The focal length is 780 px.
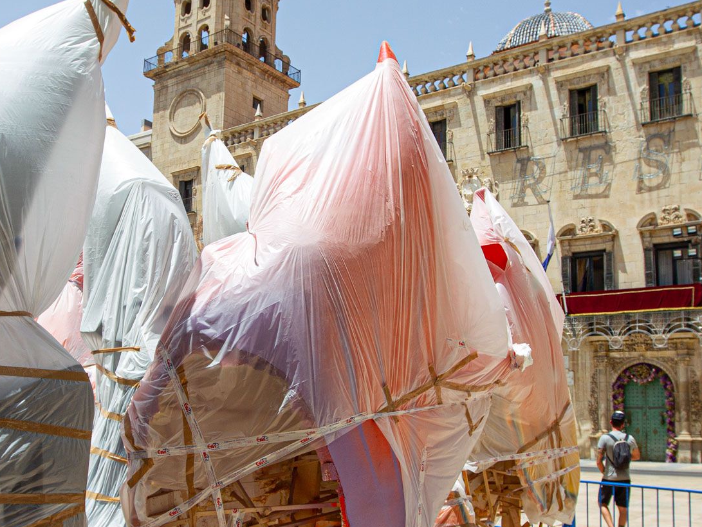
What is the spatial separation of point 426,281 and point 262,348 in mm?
1163

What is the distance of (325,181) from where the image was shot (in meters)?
4.52

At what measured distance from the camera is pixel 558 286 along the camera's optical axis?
25308 millimetres

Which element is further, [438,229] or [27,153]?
[438,229]

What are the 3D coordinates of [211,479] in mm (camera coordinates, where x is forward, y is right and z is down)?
(4060, -743, 1148)

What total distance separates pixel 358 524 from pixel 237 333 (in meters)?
1.16

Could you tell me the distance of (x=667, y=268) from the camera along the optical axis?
2390 cm

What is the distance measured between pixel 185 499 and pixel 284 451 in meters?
0.85

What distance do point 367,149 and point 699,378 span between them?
68.0ft

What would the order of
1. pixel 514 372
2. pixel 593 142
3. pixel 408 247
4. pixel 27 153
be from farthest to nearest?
pixel 593 142, pixel 514 372, pixel 408 247, pixel 27 153

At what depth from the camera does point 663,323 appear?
22.9m

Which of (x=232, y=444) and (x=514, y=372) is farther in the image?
(x=514, y=372)

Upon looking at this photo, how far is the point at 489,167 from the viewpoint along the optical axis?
26.8 metres

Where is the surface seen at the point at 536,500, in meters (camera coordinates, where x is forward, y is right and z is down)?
(6.99, 1.61, 2.08)

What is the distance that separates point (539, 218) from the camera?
25814 millimetres

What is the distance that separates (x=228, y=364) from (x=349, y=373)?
0.63 meters

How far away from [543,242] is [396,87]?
21558mm

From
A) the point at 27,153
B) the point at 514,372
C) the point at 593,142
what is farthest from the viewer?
the point at 593,142

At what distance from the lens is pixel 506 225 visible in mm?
7680

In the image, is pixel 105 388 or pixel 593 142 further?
pixel 593 142

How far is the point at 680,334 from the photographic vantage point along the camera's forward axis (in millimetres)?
22795

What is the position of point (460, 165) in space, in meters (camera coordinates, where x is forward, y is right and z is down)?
(27.32, 3.66, -3.31)

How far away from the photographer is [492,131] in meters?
26.8
